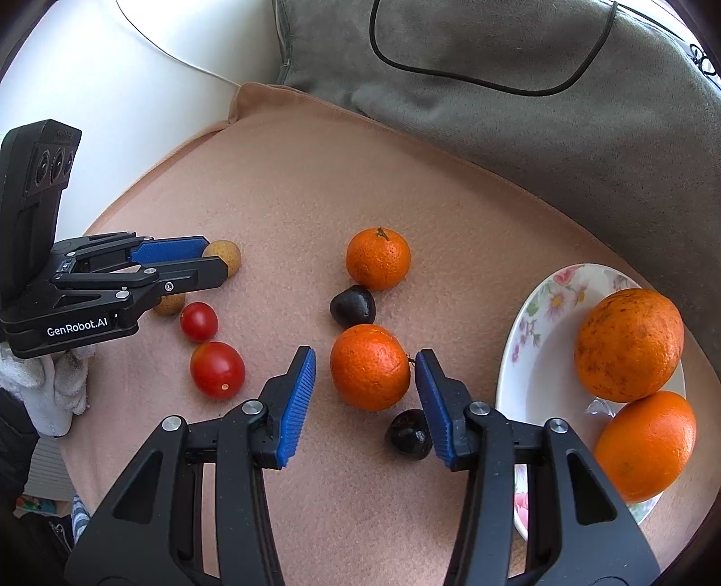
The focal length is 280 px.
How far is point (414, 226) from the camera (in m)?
0.188
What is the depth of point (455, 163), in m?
0.211
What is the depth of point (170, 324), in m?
0.155
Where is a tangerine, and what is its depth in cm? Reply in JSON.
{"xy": [369, 363], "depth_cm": 10.7}
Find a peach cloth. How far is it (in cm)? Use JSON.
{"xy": [301, 173], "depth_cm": 22.5}
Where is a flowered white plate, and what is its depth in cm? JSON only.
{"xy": [539, 385], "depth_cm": 11.9}
